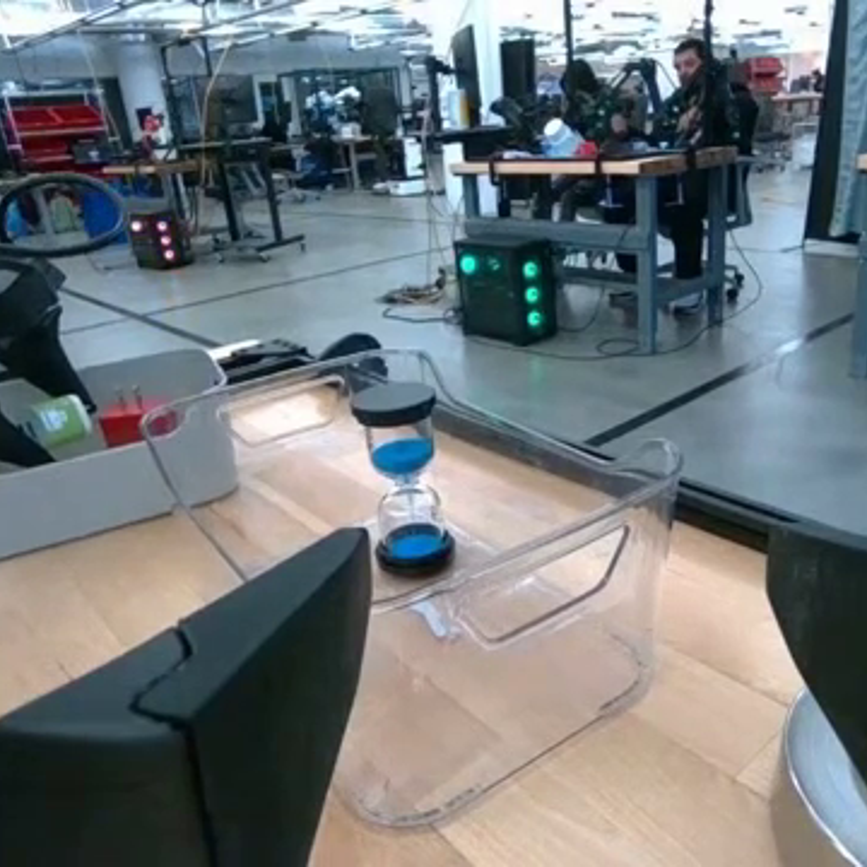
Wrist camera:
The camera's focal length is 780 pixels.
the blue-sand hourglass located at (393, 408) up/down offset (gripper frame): down by 76 mm
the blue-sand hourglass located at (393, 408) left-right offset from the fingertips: left by 69 mm
